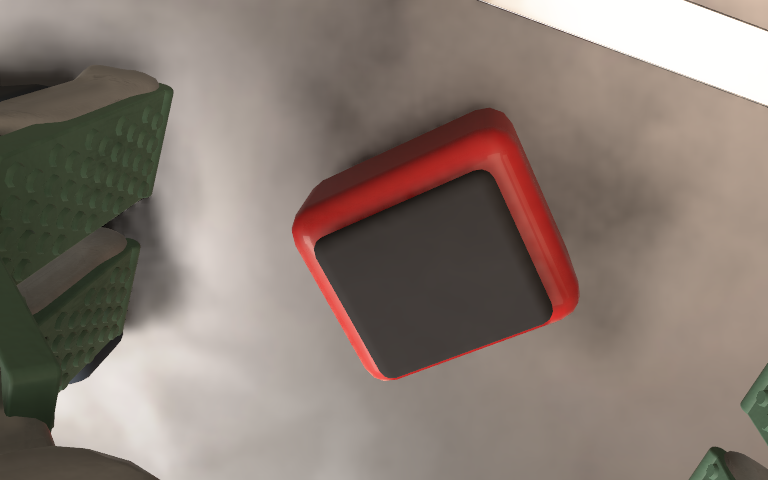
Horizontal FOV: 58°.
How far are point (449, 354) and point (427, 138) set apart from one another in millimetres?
45

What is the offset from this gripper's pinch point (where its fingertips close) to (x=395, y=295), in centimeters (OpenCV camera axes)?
(-0.8, -0.4, 0.8)

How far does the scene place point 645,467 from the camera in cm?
18.7

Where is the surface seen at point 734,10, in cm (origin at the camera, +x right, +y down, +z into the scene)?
(7.2, -4.7, 14.3)

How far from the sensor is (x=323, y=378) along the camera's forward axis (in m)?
0.188

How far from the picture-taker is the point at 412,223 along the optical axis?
13.0cm

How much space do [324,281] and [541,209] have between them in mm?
46

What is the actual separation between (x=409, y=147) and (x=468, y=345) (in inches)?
1.70

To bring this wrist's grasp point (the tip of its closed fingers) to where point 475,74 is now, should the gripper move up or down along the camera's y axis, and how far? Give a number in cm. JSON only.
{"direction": "up", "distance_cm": 5.2}

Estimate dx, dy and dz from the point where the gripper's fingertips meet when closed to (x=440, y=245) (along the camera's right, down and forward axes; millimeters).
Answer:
(0, -14, 3)

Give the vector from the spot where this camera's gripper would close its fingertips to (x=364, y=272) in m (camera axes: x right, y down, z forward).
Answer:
(-0.014, -0.009, 0.007)

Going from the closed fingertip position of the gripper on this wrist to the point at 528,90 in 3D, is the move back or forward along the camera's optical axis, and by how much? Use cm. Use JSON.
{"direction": "forward", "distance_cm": 2.6}

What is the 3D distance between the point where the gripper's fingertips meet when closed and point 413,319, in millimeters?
10

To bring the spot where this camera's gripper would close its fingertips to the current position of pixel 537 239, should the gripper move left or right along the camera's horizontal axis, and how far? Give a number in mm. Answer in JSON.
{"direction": "right", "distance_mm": 20}

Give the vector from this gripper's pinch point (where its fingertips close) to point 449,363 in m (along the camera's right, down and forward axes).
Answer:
(0.007, 0.017, 0.054)

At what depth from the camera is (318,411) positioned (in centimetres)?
19.2

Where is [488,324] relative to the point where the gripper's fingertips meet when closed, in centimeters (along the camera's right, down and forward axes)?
(1.0, 0.1, 0.8)

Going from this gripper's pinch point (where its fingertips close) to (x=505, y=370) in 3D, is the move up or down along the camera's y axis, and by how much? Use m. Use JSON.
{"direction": "down", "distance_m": 0.019}

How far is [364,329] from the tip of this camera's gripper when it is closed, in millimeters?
18

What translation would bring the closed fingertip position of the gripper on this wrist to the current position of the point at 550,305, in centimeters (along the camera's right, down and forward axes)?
(2.2, -0.2, 0.7)
